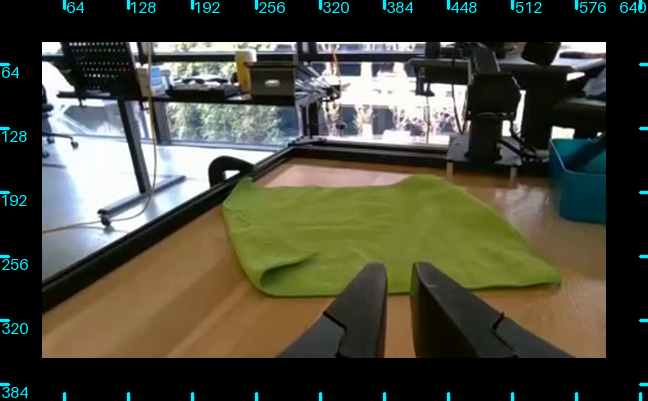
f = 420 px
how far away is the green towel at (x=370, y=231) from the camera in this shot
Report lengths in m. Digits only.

0.52

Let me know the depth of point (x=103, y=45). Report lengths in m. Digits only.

2.36

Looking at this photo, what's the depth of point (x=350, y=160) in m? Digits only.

0.81

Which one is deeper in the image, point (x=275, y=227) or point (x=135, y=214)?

point (x=135, y=214)

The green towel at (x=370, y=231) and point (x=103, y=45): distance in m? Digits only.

2.37

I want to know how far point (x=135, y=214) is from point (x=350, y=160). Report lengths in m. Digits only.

2.37

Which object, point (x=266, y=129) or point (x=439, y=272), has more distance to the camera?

point (x=266, y=129)

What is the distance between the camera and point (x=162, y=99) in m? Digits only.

2.36

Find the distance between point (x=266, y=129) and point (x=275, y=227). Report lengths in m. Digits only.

3.08

